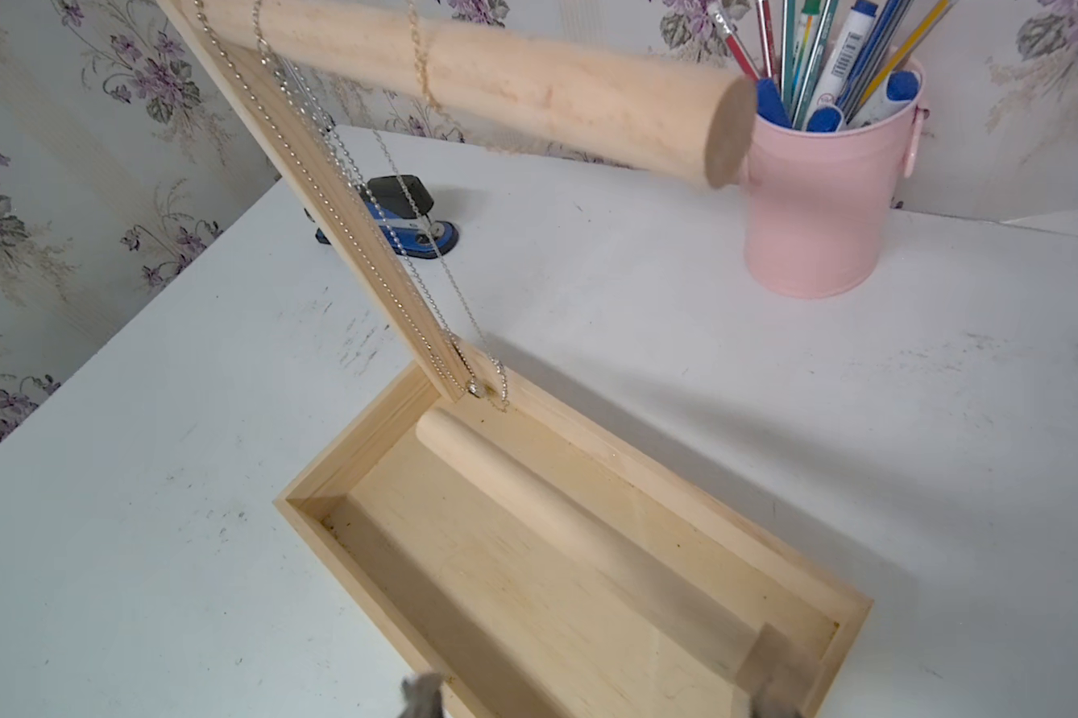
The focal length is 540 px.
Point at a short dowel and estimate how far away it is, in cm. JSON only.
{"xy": [655, 592], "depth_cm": 14.7}
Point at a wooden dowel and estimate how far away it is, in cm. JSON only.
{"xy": [660, 115], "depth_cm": 9.4}
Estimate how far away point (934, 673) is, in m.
0.25
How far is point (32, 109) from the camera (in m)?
0.50
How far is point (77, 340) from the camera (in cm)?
57.4
